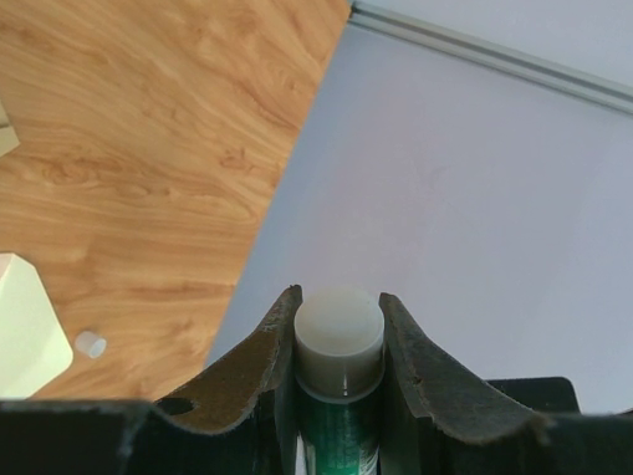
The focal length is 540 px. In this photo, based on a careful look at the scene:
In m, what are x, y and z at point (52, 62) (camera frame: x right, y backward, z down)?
(-0.181, -0.380, -0.120)

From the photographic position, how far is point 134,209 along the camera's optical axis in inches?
20.72

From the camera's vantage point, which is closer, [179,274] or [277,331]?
[277,331]

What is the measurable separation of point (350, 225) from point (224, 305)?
0.23m

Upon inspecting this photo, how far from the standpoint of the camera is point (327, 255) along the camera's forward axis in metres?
0.86

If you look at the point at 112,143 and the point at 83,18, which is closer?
the point at 83,18

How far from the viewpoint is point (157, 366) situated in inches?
27.35

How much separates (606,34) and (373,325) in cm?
67.9

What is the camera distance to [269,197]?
80.5 cm

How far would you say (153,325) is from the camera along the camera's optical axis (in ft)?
2.12

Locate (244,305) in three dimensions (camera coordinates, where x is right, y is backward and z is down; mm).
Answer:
(-117, -891, 112)

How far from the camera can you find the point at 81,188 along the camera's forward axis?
45.2cm

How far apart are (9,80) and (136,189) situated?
0.17 meters

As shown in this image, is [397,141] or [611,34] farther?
[397,141]

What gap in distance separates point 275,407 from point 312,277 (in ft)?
2.57

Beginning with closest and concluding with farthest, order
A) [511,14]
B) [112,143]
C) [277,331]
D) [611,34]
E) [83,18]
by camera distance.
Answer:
[277,331], [83,18], [112,143], [611,34], [511,14]

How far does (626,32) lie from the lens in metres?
0.61

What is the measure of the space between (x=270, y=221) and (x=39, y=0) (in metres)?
0.56

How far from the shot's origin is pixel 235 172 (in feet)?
2.22

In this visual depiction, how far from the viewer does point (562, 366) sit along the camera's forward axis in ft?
2.46

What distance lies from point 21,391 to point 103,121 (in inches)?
9.72

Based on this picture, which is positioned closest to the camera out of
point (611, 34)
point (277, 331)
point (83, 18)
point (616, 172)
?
point (277, 331)

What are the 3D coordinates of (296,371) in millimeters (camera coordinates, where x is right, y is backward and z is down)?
(-4, -110, 27)
